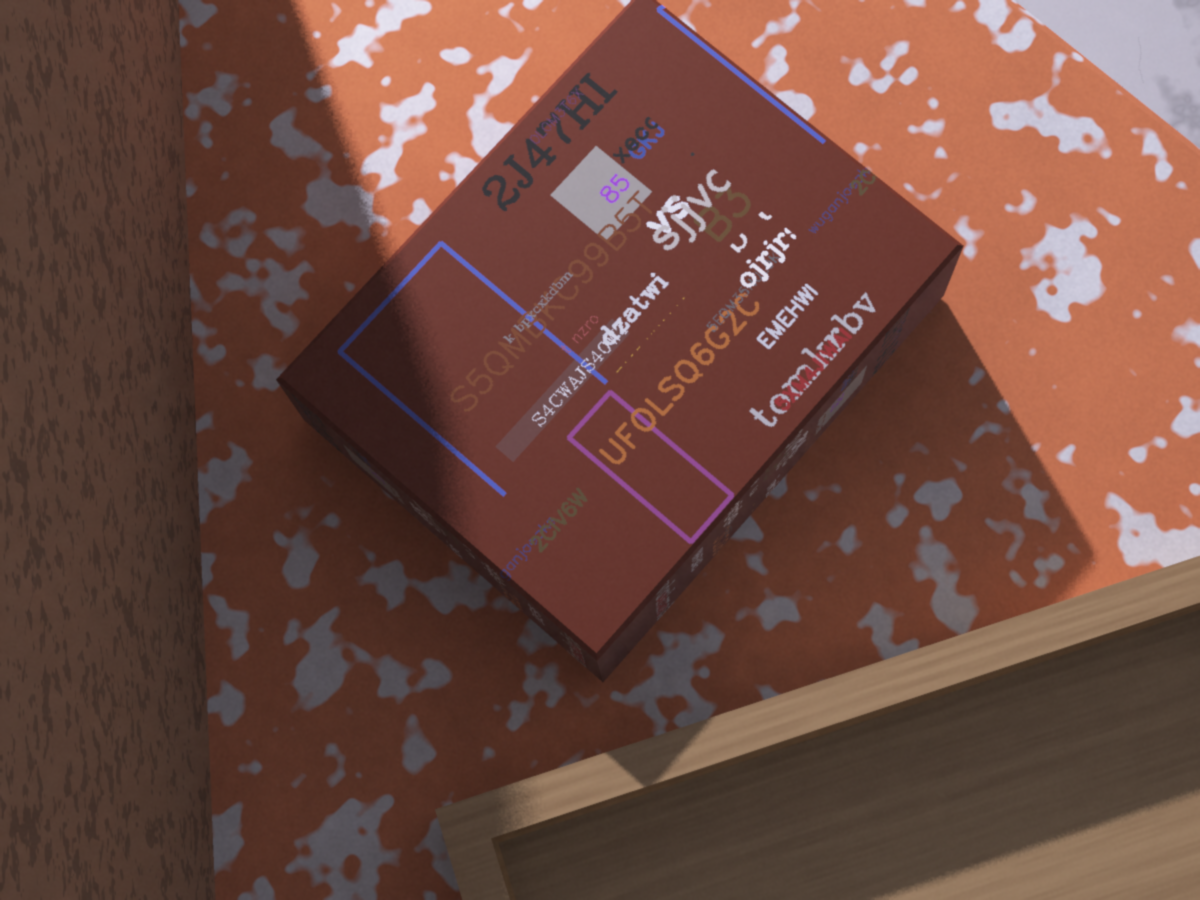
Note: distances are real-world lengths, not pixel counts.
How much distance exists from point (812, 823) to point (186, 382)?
0.128 meters

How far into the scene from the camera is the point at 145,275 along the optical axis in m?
0.341

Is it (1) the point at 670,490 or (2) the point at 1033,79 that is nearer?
(1) the point at 670,490

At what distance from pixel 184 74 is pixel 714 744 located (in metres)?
0.153

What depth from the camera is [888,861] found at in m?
0.347

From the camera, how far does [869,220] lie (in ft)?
1.132

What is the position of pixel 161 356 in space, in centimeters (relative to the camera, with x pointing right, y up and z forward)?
(-7.1, 1.5, 34.8)

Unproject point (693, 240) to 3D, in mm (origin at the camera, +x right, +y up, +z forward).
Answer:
(15, 33, 345)

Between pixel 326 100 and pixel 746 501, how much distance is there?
0.108 meters

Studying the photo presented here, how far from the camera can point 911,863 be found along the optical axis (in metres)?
0.346

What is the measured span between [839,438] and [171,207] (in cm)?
12.0

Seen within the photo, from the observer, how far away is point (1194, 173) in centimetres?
37.5

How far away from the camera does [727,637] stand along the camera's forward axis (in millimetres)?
359

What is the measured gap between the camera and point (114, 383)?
31.4 cm

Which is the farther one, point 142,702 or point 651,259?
point 651,259

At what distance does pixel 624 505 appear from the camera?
0.336m

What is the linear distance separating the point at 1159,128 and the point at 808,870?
142 millimetres

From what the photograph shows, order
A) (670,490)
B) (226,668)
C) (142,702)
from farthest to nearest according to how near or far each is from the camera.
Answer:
(226,668) → (670,490) → (142,702)

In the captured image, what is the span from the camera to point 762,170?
348 millimetres

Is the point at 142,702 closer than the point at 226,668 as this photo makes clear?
Yes

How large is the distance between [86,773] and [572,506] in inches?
3.55

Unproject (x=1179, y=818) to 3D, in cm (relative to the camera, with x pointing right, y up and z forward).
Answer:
(9.3, -5.9, 34.7)

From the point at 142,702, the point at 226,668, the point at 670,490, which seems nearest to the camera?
the point at 142,702
